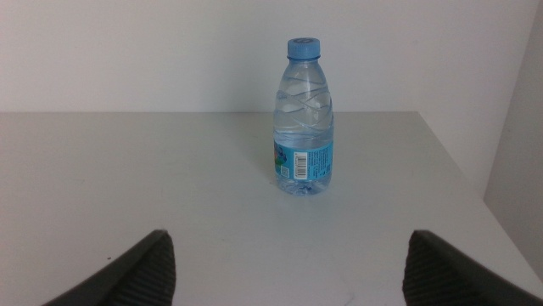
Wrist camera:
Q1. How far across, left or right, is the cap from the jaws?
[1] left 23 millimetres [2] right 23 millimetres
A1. [2] right 23 millimetres

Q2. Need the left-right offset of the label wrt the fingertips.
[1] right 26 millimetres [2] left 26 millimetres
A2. [1] right 26 millimetres

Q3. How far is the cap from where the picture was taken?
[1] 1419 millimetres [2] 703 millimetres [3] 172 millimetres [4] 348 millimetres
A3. [4] 348 millimetres

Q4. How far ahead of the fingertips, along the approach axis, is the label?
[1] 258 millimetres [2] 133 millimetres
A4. [1] 258 millimetres

